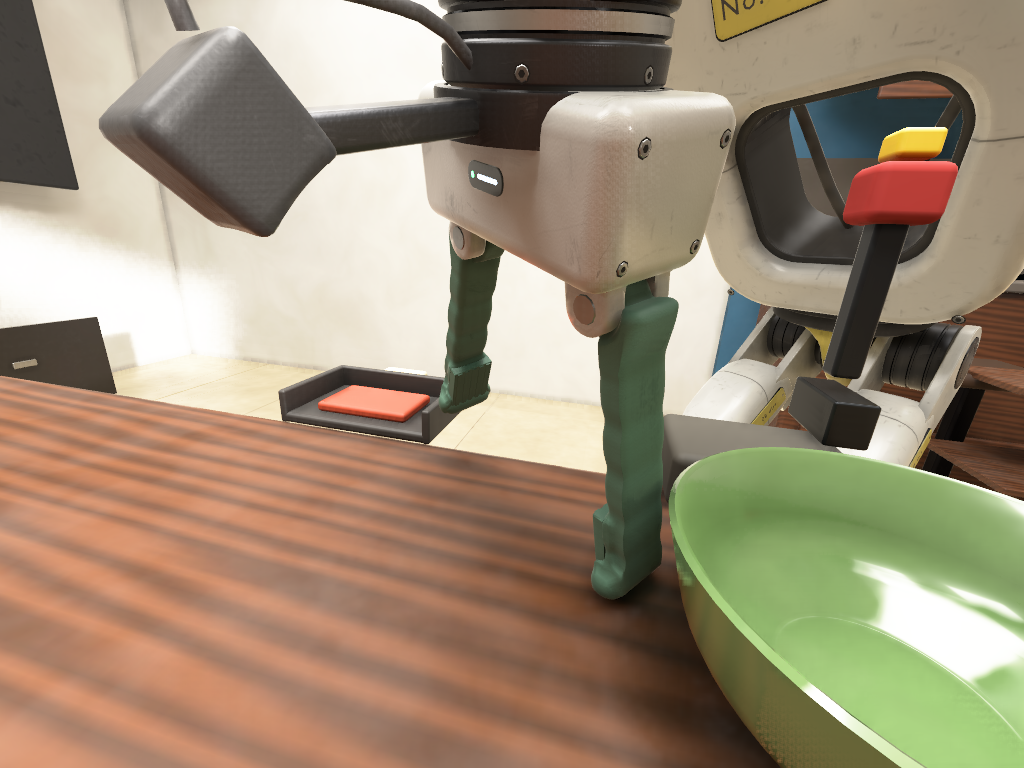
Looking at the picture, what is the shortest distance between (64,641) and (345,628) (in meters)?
0.09

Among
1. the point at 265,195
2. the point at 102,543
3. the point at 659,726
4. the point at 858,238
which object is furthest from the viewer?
the point at 858,238

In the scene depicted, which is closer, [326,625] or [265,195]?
[265,195]

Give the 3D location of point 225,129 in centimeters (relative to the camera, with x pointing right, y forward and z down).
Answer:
(-4.6, 6.6, -4.0)

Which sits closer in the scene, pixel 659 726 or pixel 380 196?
pixel 659 726

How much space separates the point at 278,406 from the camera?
2.35m

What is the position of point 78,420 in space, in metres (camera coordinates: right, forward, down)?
(-0.321, 0.308, 0.027)

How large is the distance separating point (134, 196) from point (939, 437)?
14.239 ft

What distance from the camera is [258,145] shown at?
0.07 m

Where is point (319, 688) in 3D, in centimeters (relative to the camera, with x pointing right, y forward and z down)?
(-6.2, 13.4, 9.8)

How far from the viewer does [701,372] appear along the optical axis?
2.41 metres

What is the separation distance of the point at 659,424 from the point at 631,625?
82 mm

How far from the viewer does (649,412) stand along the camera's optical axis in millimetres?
140

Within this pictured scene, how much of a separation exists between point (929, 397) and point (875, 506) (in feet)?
1.80

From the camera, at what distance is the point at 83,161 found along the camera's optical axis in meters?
2.48

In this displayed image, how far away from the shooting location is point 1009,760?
4.62 inches

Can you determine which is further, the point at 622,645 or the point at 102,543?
the point at 102,543

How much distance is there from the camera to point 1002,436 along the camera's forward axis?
1.51 meters

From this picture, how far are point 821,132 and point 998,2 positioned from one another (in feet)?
6.87

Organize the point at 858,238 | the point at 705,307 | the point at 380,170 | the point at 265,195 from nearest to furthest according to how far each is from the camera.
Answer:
the point at 265,195
the point at 858,238
the point at 705,307
the point at 380,170

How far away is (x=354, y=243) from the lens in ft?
8.79

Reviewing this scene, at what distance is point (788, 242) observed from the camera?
0.63 meters

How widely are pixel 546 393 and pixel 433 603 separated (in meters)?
2.51
